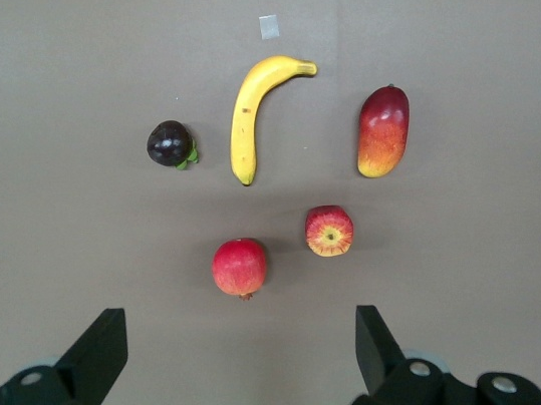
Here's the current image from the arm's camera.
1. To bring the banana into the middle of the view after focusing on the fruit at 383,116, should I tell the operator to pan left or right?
left
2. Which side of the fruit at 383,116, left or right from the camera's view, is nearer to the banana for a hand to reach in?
left
